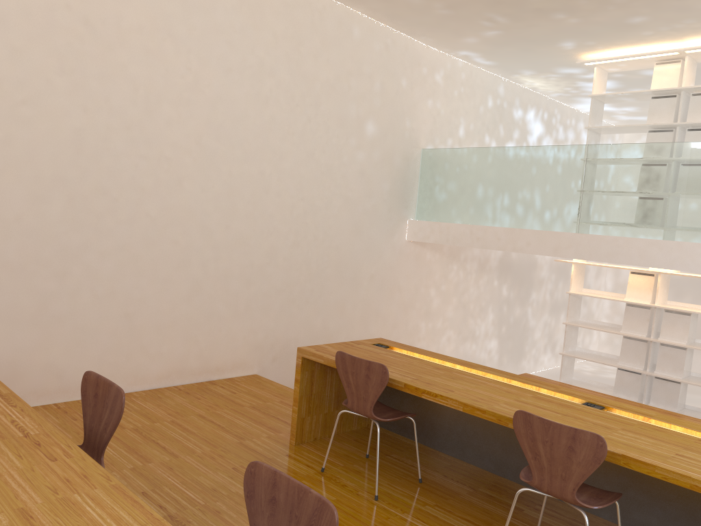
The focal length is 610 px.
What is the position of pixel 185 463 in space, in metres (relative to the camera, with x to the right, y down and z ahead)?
(-0.90, 1.10, 3.33)

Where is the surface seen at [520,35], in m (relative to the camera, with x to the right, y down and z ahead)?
(1.63, -2.18, 5.83)

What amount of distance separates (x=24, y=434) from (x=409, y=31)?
17.1 ft

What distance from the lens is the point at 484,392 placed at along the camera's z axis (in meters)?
3.05

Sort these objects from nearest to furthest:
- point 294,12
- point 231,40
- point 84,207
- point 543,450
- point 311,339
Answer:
point 543,450 → point 84,207 → point 231,40 → point 294,12 → point 311,339

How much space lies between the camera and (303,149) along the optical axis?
538 cm

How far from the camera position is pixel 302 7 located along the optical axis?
17.1 feet

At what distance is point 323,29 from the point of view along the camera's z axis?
539 cm

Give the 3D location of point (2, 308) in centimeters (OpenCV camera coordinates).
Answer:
(-219, 29, 382)

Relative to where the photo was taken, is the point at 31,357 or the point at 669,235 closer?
the point at 31,357

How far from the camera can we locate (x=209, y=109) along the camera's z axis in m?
4.69

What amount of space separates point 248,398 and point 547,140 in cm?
587

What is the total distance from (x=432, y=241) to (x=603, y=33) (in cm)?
248

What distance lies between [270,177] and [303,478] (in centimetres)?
271

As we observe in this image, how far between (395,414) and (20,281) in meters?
2.52

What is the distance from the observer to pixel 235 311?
507cm

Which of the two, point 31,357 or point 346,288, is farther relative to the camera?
point 346,288

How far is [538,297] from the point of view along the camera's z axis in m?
8.73

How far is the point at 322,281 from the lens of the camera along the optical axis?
5725mm

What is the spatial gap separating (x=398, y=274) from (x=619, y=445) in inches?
163

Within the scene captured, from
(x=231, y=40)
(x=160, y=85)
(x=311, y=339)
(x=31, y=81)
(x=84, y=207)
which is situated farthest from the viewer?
(x=311, y=339)

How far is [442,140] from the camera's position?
6760 millimetres

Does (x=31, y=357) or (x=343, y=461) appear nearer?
(x=343, y=461)
